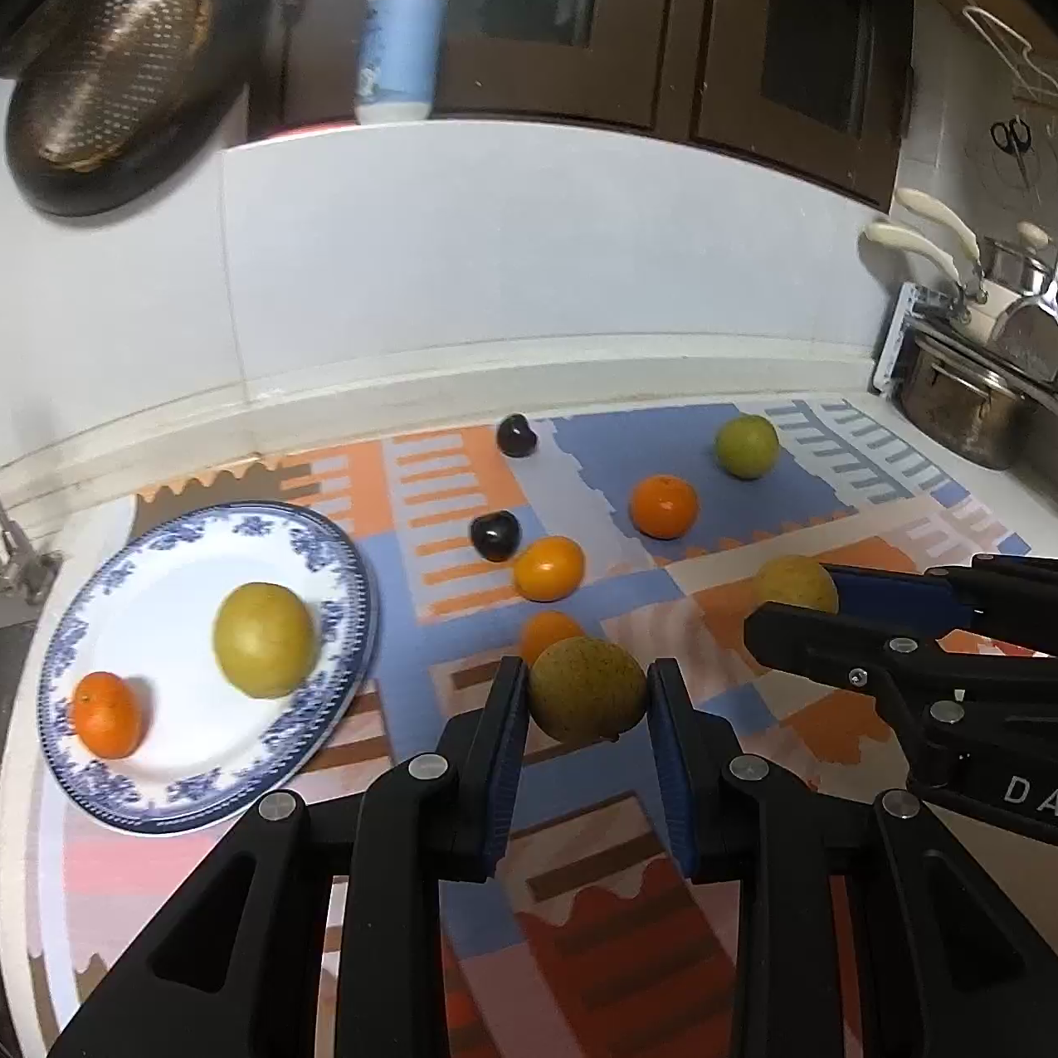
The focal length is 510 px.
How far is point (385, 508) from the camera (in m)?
0.305
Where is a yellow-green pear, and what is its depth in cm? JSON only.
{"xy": [264, 640], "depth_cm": 17.2}
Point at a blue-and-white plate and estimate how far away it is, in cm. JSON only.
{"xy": [163, 553], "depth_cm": 23.9}
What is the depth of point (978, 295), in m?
0.414
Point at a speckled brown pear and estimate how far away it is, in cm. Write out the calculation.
Position in the image: (587, 689)
Endpoints: (529, 694), (645, 687)
Size in pixels = √((645 - 529)² + (694 - 687)²) = 116 px
Actual size ≈ 2.7 cm
Distance from the camera = focal length × actual size / size in pixels = 510 × 2.7 / 116 = 11.9 cm
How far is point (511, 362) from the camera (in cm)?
39.8
